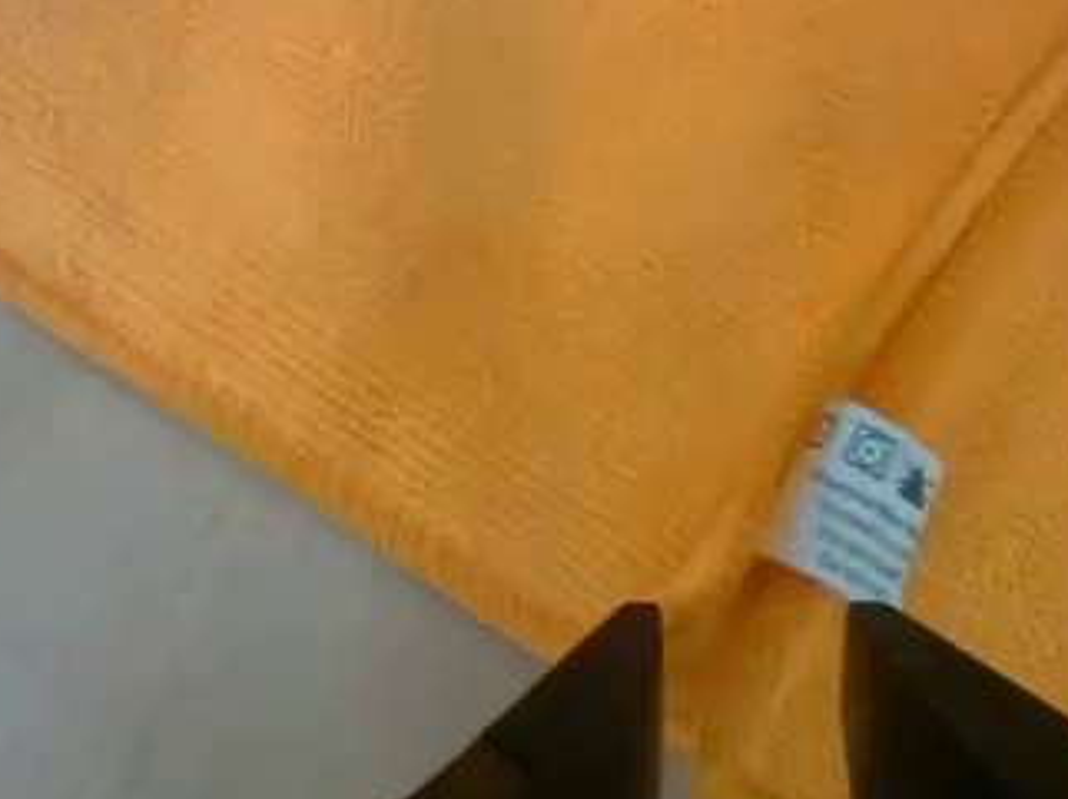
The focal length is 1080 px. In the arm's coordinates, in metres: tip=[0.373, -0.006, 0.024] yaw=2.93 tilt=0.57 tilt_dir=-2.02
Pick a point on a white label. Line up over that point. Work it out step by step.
White label: at (860, 485)
Spot straight below the gripper: (698, 677)
Offset right in the image ≈ 0.016 m
Offset up in the image ≈ 0.021 m
Image right, in the arm's axes = (cos(yaw), sin(yaw)) = (cos(2.93), sin(2.93)) = (-0.978, 0.210)
Image up, in the arm's axes = (-sin(yaw), cos(yaw)) = (-0.210, -0.978)
Move = offset right · image right + offset up · image up = 0.016 · (-0.978, 0.210) + 0.021 · (-0.210, -0.978) = (-0.020, -0.017) m
New position = tip + move = (0.373, -0.006) + (-0.020, -0.017) = (0.353, -0.023) m
Distance to move = √((-0.020)² + (-0.017)²) = 0.026 m
Lined up already (within 0.02 m)? 0.026 ≥ 0.02, so no
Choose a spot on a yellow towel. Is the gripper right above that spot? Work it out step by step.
Yellow towel: at (509, 177)
Spot straight below the gripper: (698, 677)
Offset right in the image ≈ -0.025 m
Offset up in the image ≈ 0.065 m
Image right, in the arm's axes = (cos(yaw), sin(yaw)) = (cos(2.93), sin(2.93)) = (-0.978, 0.210)
Image up, in the arm's axes = (-sin(yaw), cos(yaw)) = (-0.210, -0.978)
Move = offset right · image right + offset up · image up = -0.025 · (-0.978, 0.210) + 0.065 · (-0.210, -0.978) = (0.011, -0.069) m
New position = tip + move = (0.373, -0.006) + (0.011, -0.069) = (0.384, -0.075) m
Distance to move = √(0.011² + (-0.069)²) = 0.070 m
Lined up (within 0.02 m)? 0.070 ≥ 0.02, so no
